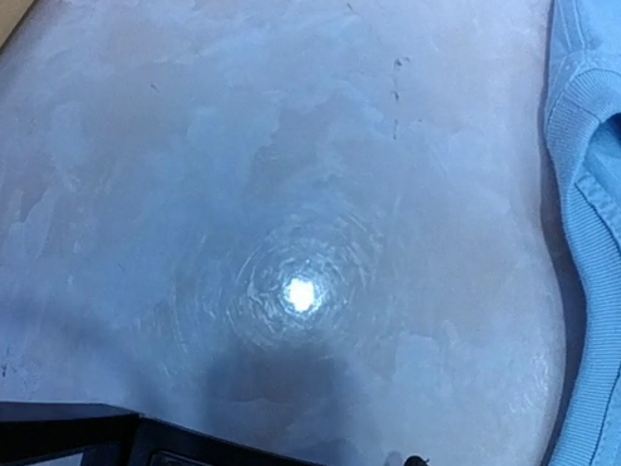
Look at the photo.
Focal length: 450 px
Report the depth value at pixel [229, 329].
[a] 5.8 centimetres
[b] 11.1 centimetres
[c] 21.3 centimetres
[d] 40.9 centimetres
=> [b] 11.1 centimetres
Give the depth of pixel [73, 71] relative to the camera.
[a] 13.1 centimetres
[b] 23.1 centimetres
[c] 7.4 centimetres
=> [a] 13.1 centimetres
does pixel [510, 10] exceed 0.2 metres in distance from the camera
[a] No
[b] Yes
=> [a] No
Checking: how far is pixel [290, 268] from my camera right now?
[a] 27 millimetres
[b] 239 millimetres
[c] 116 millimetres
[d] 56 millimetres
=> [c] 116 millimetres
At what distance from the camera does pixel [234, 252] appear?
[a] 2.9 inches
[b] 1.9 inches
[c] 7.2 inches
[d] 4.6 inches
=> [d] 4.6 inches
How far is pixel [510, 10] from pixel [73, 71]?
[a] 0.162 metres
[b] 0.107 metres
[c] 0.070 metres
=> [a] 0.162 metres
